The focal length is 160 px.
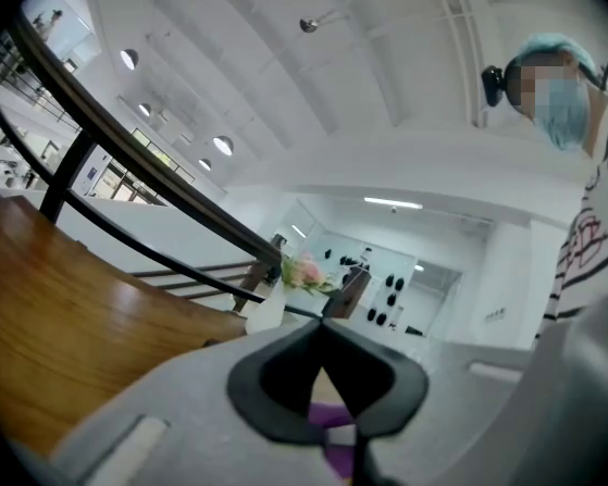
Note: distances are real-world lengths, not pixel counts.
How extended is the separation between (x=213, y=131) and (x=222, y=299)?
4.75m

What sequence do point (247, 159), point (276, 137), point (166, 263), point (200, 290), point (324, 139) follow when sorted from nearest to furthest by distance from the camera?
point (166, 263) < point (200, 290) < point (324, 139) < point (276, 137) < point (247, 159)

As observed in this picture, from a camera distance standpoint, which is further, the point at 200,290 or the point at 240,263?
the point at 240,263

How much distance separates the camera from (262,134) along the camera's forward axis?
386.6cm

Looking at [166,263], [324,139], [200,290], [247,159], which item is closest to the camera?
[166,263]

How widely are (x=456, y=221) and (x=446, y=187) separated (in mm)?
2578

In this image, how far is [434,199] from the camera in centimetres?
147.9

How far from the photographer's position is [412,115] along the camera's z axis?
2106mm

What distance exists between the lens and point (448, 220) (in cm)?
305.7

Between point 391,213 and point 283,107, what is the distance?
12.092 ft

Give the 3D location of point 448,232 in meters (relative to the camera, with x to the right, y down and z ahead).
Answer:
(3.297, -0.243, 2.987)

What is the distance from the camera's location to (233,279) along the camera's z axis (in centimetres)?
207.8

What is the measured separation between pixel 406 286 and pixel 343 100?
4.14 metres

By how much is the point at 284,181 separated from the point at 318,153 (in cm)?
85.9

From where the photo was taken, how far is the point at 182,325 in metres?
0.37

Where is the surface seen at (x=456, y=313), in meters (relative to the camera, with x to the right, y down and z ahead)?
(2.971, 1.416, 2.347)

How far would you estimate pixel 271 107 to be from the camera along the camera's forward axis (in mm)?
3130

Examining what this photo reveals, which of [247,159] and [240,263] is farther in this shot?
[247,159]

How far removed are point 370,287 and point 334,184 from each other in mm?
2654

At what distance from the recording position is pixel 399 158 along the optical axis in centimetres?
187.7

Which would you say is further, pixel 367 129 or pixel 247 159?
pixel 247 159

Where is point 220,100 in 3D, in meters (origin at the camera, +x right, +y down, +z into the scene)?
(-2.166, -3.584, 3.139)

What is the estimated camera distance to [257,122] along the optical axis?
3565mm
